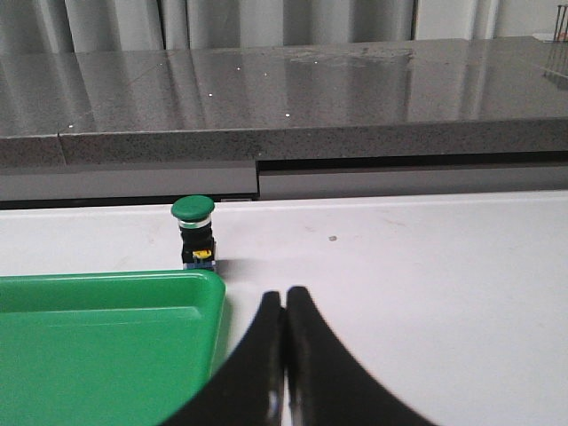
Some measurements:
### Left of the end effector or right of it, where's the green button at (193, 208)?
left

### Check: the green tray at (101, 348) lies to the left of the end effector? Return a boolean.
true

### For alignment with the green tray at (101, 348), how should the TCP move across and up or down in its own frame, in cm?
14.7 cm left, 16.0 cm down

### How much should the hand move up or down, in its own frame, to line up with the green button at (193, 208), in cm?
7.0 cm down

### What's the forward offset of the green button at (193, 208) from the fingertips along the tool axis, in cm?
approximately 26.4 cm

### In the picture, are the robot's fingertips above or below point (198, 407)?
above

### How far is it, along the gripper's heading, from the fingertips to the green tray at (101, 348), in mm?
approximately 188 mm

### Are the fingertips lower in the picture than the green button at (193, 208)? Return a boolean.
true

